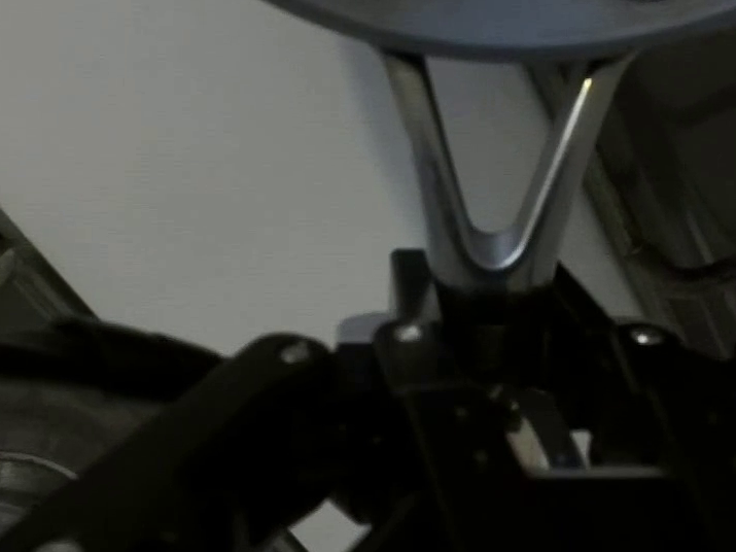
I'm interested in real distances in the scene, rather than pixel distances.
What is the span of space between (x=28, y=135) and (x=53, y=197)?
0.067 ft

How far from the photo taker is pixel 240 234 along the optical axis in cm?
24.2

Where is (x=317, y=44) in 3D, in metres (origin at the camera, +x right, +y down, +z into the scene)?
(-0.014, -0.065, 0.213)

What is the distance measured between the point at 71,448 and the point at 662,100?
24.3cm

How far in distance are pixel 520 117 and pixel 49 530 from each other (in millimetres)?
174

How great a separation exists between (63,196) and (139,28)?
61 mm

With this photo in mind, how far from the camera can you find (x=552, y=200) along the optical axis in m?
0.14

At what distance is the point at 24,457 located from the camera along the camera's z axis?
0.29 m

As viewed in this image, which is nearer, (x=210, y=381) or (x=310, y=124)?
(x=210, y=381)

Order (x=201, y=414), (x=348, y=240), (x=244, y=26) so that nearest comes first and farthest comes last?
(x=201, y=414) → (x=244, y=26) → (x=348, y=240)

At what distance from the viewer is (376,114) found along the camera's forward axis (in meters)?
0.22

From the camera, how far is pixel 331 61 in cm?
21.5

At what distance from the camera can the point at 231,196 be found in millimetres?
236

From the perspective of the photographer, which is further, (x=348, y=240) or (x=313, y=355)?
(x=348, y=240)

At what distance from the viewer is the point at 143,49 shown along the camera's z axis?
0.22 meters

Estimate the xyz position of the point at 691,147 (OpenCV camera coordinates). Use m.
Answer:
(0.095, -0.038, 0.224)

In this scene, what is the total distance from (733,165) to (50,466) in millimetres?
267

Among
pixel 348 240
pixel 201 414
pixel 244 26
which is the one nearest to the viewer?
pixel 201 414

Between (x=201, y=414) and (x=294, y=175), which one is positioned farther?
(x=294, y=175)

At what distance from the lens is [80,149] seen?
0.760ft

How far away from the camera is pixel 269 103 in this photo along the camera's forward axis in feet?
0.73

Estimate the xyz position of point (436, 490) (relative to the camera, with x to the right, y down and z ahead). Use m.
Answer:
(0.008, 0.024, 0.082)

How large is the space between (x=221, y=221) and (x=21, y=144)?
65mm
